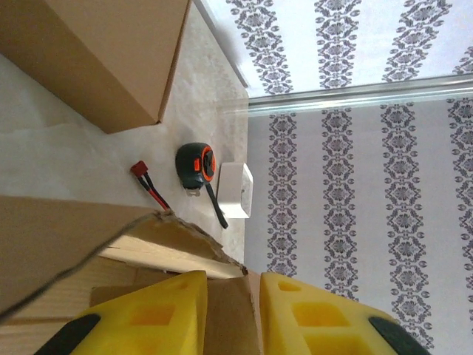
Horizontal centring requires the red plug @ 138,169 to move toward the right.
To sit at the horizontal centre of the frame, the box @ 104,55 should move right.
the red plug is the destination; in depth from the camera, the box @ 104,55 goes farther
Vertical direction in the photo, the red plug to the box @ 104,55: up.
